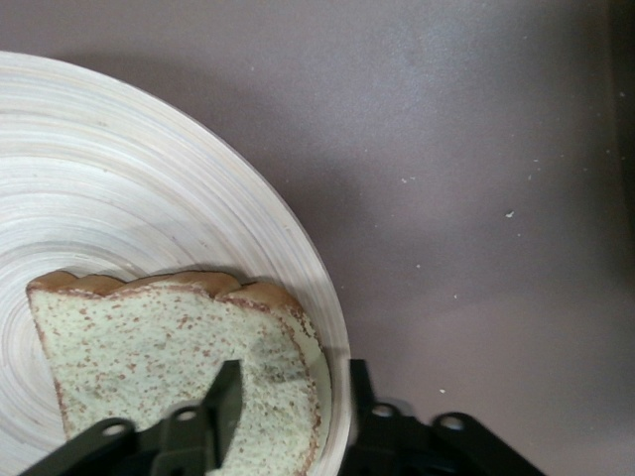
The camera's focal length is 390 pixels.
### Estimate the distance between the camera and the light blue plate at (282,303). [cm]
No light blue plate in view.

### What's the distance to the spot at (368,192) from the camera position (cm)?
19.6 cm.

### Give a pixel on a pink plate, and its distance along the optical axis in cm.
Can't see any pink plate.

